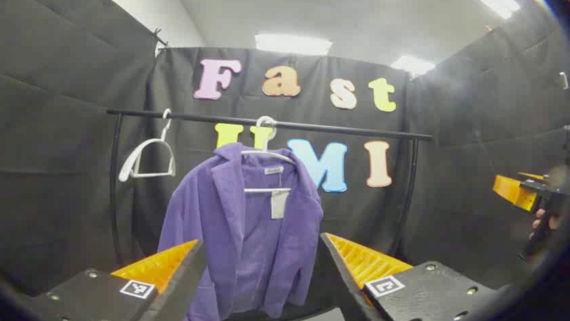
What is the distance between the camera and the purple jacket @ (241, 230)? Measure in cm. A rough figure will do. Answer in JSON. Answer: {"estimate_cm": 46}
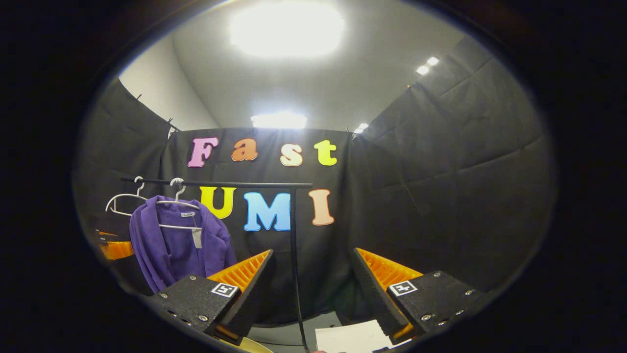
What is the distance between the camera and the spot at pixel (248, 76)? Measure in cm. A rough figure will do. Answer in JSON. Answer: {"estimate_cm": 162}
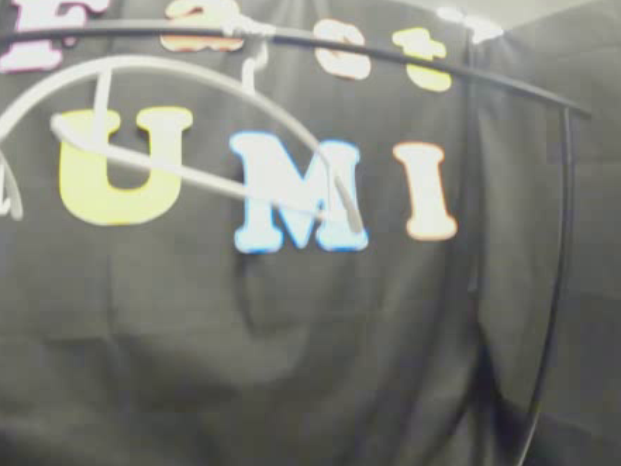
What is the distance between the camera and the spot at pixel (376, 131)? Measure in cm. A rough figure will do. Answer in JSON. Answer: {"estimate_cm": 127}
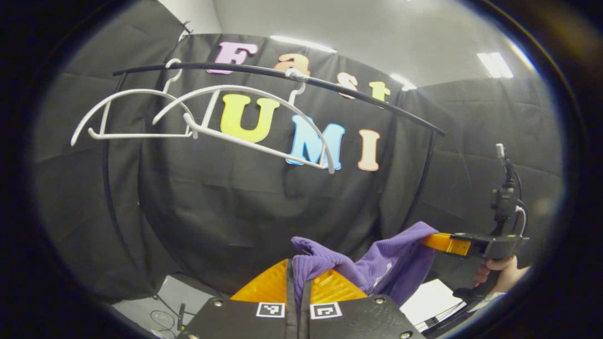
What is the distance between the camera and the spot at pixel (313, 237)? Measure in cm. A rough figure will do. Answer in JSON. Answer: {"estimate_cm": 106}
